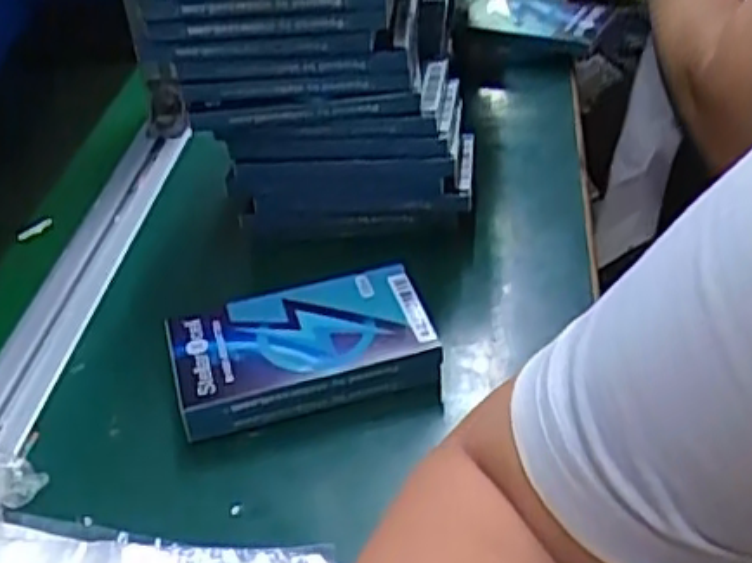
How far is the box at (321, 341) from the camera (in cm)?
51.9
